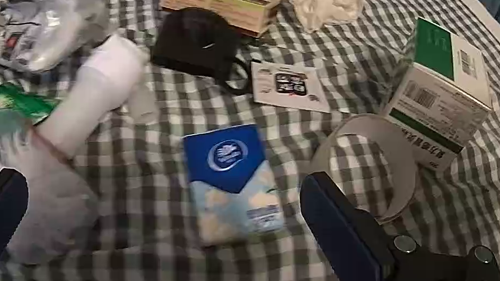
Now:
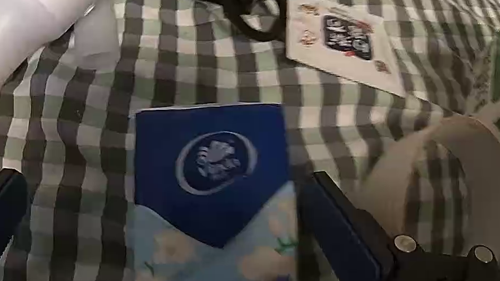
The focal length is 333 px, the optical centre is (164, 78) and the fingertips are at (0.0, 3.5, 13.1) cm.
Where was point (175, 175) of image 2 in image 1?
[208, 163]
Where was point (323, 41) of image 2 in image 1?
[275, 89]
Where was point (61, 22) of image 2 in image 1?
[124, 97]
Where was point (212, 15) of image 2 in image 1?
[207, 83]
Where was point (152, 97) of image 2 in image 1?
[183, 133]
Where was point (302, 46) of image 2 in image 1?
[263, 94]
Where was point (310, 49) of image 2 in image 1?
[268, 95]
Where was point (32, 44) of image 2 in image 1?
[105, 111]
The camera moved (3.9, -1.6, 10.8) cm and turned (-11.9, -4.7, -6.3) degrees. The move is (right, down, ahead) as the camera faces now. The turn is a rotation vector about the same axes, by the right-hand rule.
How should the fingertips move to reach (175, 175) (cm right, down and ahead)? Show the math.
Same point in image 1: (208, 163)
Lens distortion: small
Corrected for the turn = (208, 163) rotated by (11.9, 4.7, 6.3) degrees = (229, 98)
Parallax in y = 98 - 175 = -77 px
Pixels from centre = 98 - 78 = 20 px
Depth = (focal length * move down - pixels from centre * move ahead) / parallax = (333 * (-1.6) - 20 * 10.8) / (-77) = (-532.8 - 216) / (-77) = -748.8 / (-77) = 9.7 cm
Right of the camera = (x - centre x) * depth / focal length = (175 - 164) * 9.7 / 333 = 0.3 cm
Down from the camera = (y - centre y) * depth / focal length = (175 - 78) * 9.7 / 333 = 2.8 cm
From the fingertips = (right, down, depth) - fingertips = (0.3, 2.8, 9.7) - (0.0, 3.5, 13.1) = (0.3, -0.7, -3.4) cm
Between the fingers? maybe
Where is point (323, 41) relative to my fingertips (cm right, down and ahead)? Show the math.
Same point in image 1: (275, 89)
Lens distortion: too large to triangulate
Depth ≈ 14.8 cm
Right of the camera ≈ 7.8 cm
Down from the camera ≈ -1.8 cm
From the fingertips = (right, down, depth) - fingertips = (7.8, -1.8, 14.8) - (0.0, 3.5, 13.1) = (7.8, -5.3, 1.7) cm
Between the fingers? no
